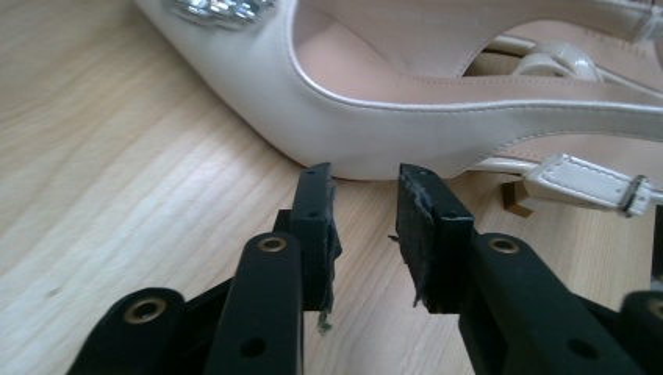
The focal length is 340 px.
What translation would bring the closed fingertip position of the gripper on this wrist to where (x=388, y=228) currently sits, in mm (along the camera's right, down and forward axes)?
(14, 16, 34)

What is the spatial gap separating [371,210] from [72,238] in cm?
10.5

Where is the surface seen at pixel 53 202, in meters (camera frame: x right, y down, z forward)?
(-0.086, 0.005, 0.105)

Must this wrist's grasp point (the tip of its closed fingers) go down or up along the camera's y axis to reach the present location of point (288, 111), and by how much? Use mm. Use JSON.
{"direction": "up", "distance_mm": 28}

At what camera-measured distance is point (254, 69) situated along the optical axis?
0.115 meters

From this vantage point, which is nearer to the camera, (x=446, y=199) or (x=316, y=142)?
(x=446, y=199)

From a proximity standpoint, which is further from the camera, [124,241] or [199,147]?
[199,147]

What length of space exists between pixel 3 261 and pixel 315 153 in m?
0.097

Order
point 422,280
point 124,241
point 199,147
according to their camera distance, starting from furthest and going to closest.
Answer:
1. point 199,147
2. point 124,241
3. point 422,280

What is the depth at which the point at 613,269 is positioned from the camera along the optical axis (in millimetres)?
189

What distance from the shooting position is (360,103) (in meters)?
0.104

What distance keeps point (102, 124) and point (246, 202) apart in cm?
5.7

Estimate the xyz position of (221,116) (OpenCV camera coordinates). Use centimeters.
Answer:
(-4.4, -2.9, 13.6)

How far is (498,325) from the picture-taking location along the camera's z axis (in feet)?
0.201

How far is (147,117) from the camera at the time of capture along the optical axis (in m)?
0.125

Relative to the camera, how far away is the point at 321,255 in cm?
7.7

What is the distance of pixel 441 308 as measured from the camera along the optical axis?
81 millimetres

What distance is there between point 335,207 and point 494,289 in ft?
0.274

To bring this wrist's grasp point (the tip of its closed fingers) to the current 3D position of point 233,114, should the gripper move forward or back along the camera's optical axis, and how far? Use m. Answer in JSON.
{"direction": "forward", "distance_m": 0.027}

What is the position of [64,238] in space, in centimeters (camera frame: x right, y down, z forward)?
(-8.1, 1.5, 10.2)

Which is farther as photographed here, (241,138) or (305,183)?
(241,138)

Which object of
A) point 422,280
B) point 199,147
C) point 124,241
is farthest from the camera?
point 199,147

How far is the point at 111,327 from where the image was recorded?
54 millimetres

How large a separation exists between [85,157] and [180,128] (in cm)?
3.2

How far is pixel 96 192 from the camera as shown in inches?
4.32

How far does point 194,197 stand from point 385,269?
0.257 feet

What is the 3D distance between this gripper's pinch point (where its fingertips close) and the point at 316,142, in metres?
0.024
